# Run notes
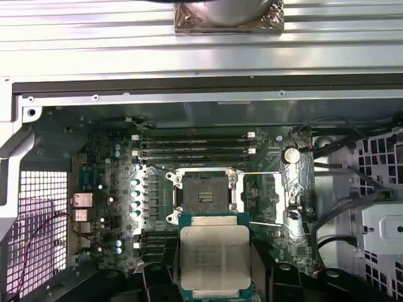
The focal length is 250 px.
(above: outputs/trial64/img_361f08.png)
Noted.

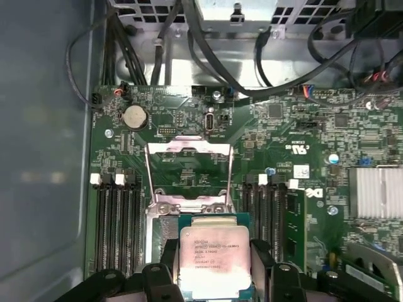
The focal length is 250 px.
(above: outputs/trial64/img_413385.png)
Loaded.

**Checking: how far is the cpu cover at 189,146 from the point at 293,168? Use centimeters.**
9.2 centimetres

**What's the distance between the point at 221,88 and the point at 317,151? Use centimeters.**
10.0 centimetres

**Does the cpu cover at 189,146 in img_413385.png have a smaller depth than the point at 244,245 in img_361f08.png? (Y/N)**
N

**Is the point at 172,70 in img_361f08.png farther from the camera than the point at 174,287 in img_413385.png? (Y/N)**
Y

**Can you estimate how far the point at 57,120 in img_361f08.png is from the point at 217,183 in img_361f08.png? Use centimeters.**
19.3 centimetres

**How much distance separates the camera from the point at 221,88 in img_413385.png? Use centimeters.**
22.2 centimetres

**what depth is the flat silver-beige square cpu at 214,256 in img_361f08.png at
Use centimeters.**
15.2 centimetres

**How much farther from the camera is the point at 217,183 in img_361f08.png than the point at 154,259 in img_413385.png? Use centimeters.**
11.3 centimetres

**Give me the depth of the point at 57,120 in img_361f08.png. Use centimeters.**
23.1 centimetres

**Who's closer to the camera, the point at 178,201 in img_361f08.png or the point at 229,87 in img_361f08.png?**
The point at 229,87 in img_361f08.png

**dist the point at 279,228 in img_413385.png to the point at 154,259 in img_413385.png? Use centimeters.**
10.7 centimetres

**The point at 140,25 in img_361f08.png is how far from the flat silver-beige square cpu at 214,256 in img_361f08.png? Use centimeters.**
35.2 centimetres

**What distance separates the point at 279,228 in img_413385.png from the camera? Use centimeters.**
20.8 centimetres

